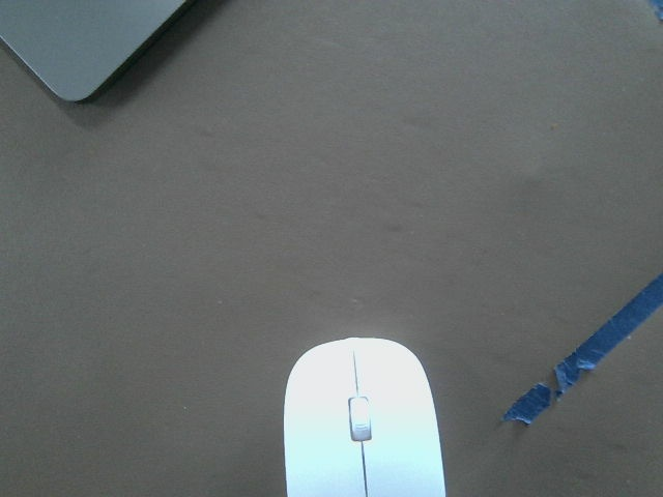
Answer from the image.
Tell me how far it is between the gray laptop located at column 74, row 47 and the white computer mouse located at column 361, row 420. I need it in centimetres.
The real-world distance between the gray laptop located at column 74, row 47 and the white computer mouse located at column 361, row 420 is approximately 18.2 cm.
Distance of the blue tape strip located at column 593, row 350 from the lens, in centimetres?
The picture puts the blue tape strip located at column 593, row 350 at a depth of 19.4 cm.
